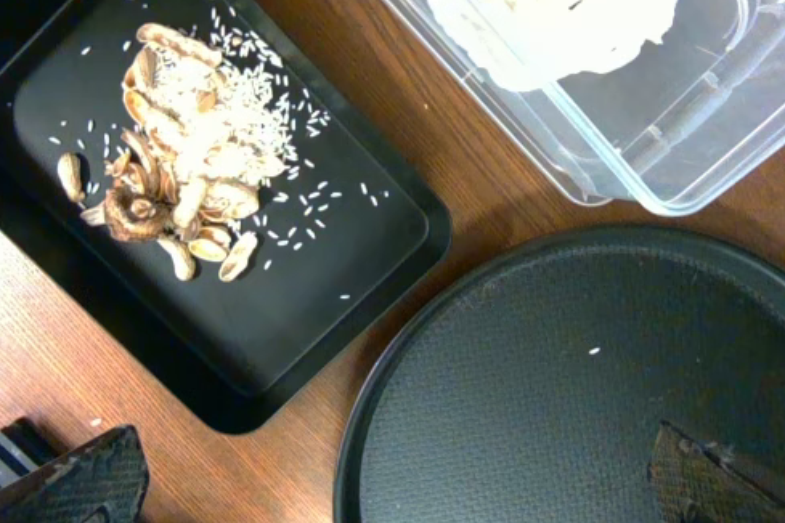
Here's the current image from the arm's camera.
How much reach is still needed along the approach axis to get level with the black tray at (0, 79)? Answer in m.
0.26m.
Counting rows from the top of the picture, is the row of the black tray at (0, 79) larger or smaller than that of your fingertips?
Smaller.
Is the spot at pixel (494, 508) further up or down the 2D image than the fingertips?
Down.
